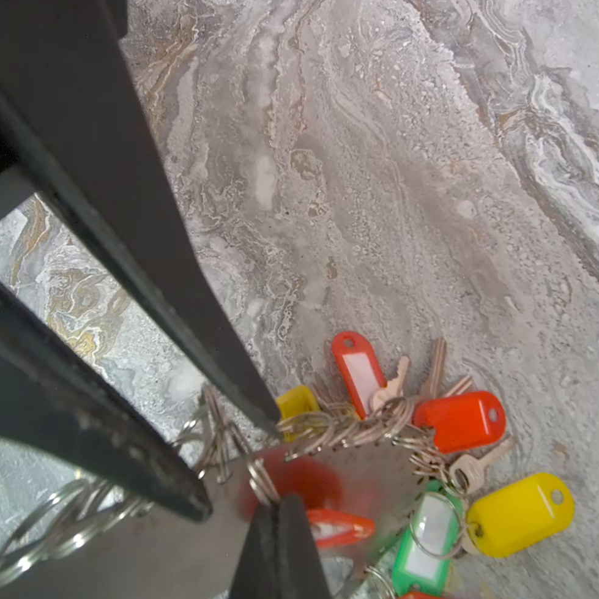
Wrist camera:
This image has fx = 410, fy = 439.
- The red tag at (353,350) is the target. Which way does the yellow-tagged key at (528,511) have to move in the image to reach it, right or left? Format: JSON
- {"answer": "left"}
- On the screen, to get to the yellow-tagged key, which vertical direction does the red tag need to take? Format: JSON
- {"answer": "down"}
